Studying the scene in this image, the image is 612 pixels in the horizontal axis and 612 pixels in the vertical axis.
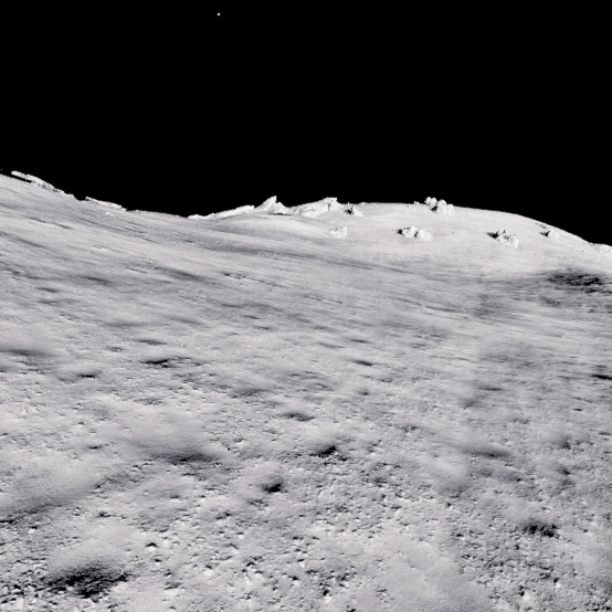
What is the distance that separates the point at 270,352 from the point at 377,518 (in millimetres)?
5489

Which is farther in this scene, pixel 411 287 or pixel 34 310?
pixel 411 287

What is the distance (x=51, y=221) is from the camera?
66.6 feet

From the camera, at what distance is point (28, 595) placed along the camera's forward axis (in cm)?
296

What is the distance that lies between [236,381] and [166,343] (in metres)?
2.31

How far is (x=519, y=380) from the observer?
1185 centimetres

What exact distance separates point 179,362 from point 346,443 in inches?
160

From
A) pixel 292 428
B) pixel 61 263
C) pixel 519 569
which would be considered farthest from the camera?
pixel 61 263

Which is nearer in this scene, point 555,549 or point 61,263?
point 555,549

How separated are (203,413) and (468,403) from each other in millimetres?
6886

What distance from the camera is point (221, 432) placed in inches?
229

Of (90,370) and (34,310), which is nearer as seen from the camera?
(90,370)

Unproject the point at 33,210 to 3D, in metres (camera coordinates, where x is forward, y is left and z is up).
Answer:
(21.92, 16.75, 5.83)

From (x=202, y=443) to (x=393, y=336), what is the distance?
9924mm

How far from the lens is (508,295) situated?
3746 centimetres

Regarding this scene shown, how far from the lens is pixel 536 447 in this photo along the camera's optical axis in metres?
7.55

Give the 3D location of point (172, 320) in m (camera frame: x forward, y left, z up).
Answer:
(10.16, 3.84, -0.45)

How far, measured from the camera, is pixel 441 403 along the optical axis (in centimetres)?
890

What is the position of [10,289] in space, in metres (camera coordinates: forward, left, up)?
(9.48, 7.93, 0.41)

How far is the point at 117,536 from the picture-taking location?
3.66m

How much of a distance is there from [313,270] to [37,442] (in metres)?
22.4

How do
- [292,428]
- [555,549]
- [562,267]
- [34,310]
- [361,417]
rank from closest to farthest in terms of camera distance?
[555,549] → [292,428] → [361,417] → [34,310] → [562,267]

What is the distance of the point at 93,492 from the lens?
4141 millimetres
